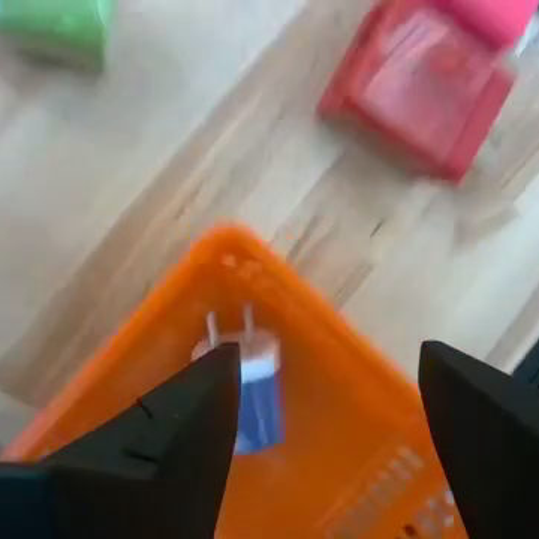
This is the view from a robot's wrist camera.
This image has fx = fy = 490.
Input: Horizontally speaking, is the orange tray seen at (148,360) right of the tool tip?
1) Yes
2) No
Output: 2
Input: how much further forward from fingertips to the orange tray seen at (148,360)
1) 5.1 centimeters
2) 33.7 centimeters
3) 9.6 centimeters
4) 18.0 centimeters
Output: 1
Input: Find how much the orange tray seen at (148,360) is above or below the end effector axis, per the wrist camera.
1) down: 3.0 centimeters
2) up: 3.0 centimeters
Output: 1
